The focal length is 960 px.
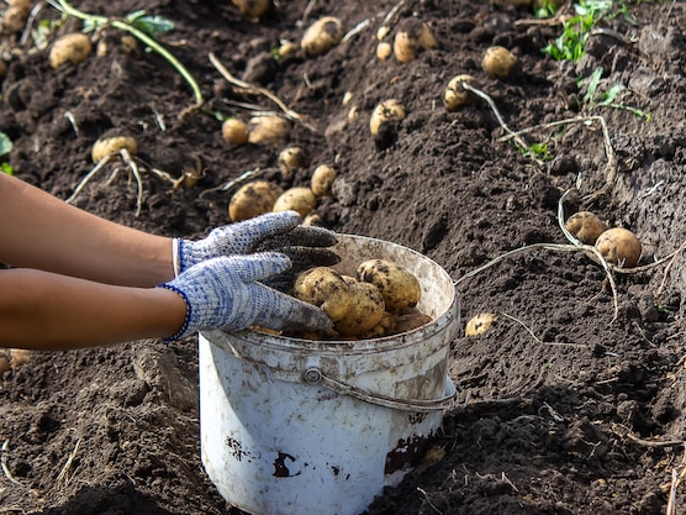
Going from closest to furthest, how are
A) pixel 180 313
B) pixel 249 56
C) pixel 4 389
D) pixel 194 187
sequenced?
pixel 180 313
pixel 4 389
pixel 194 187
pixel 249 56

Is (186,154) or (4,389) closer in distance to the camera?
(4,389)

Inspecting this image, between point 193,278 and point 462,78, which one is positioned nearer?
point 193,278

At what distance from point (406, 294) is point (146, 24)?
3122 mm

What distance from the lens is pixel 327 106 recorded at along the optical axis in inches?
189

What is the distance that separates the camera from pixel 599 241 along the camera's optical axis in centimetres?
321

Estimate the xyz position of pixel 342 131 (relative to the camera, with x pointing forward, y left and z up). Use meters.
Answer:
(4.44, 0.00, 0.58)

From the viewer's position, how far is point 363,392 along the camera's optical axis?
2340mm

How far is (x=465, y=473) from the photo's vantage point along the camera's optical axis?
239 centimetres

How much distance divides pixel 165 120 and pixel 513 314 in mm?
2340

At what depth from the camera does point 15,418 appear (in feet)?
10.4

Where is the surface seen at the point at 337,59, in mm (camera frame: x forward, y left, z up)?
(4934, 28, 1012)

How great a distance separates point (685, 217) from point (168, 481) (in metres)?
1.80

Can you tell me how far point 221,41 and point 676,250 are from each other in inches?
126

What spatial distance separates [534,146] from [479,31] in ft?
2.86

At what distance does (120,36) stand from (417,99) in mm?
1863

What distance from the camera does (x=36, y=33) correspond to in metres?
5.66

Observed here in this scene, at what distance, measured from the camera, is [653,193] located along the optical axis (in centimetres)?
329

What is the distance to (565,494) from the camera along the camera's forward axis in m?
2.29

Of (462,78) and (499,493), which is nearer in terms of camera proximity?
(499,493)

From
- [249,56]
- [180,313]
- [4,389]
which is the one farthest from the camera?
[249,56]

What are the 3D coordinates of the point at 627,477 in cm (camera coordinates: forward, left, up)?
(241, -71, -55)

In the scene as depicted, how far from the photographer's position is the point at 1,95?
17.3 feet
